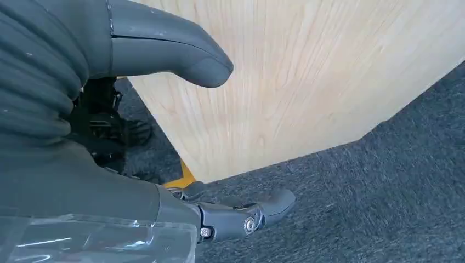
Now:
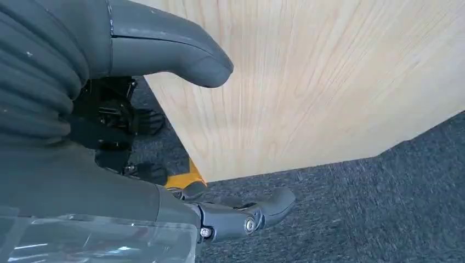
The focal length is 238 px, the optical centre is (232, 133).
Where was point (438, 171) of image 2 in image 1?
[417, 146]
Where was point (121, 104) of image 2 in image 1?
[111, 116]
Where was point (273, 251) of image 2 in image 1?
[274, 242]
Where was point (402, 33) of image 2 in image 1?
[363, 23]
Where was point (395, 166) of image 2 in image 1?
[377, 146]
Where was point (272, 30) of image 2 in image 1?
[247, 31]
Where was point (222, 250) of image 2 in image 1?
[225, 248]
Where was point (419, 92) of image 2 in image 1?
[387, 74]
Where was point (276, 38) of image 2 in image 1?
[251, 38]
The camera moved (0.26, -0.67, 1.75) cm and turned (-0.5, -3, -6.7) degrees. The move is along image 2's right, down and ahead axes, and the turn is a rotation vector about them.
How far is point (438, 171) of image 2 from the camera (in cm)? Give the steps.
In image 1: (417, 146)
Lens distortion: small
With the camera's turn undone = (417, 146) rotated by (0.5, 3, 6.7) degrees = (435, 168)
Disparity in x = 435 - 438 = -3 px, too small to triangulate
Depth by eye ≈ 72.5 cm
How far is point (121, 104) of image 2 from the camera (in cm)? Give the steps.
In image 1: (111, 116)
Lens distortion: small
With the camera's turn undone = (111, 116) rotated by (0.5, 3, 6.7) degrees = (129, 101)
Disparity in x = 129 - 121 = 8 px, too small to triangulate
Depth by eye ≈ 38.6 cm
